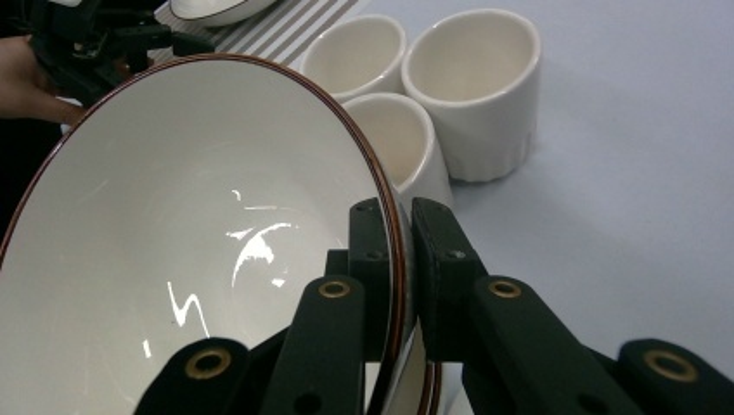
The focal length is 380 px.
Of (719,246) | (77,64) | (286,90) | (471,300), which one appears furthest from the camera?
(77,64)

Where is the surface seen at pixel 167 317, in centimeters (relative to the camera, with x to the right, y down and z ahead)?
(-9.4, 5.2, 17.7)

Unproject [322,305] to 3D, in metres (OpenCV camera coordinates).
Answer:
(-0.008, 0.017, 0.066)

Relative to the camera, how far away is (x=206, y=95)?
148 mm

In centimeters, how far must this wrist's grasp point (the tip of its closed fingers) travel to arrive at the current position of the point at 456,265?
3.9

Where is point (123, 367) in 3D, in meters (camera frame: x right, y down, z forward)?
(-0.106, 0.070, 0.164)

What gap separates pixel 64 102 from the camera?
0.33m

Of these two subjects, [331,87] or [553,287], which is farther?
[331,87]

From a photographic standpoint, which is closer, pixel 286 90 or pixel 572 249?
pixel 286 90

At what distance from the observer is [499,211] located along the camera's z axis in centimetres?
20.6

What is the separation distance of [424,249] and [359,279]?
1.7 cm

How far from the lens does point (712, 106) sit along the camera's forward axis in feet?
0.63

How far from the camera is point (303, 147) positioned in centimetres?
15.0

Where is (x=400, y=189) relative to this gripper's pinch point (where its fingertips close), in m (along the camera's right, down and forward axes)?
(0.005, -0.014, 0.041)

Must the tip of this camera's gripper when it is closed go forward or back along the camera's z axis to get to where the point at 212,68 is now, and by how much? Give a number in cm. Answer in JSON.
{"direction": "forward", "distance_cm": 2.1}

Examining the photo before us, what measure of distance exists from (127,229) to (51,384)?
0.07m

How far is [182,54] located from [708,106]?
41.2 cm

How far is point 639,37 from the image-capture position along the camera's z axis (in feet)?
0.74

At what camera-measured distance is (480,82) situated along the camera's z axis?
218 millimetres

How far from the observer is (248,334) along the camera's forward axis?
17.6 centimetres

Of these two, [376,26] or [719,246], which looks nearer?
[719,246]

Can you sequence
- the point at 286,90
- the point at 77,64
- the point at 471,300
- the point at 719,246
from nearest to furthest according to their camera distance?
the point at 471,300 < the point at 286,90 < the point at 719,246 < the point at 77,64

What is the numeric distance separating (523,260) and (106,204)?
0.655 ft

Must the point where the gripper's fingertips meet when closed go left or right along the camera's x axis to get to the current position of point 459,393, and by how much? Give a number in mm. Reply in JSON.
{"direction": "right", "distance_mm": 32}

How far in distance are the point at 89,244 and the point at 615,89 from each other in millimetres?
285

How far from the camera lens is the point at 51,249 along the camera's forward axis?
0.16 meters

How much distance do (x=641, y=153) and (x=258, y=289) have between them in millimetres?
205
